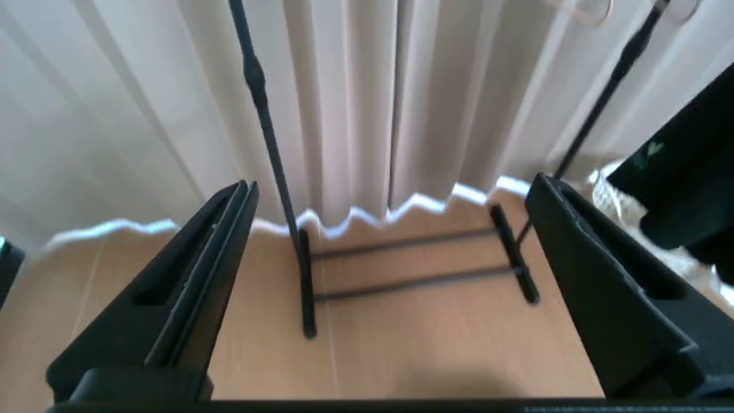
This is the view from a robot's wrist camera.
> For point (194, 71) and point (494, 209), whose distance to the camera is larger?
point (494, 209)
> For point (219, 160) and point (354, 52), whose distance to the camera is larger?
point (219, 160)
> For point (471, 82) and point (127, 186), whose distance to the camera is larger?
point (127, 186)
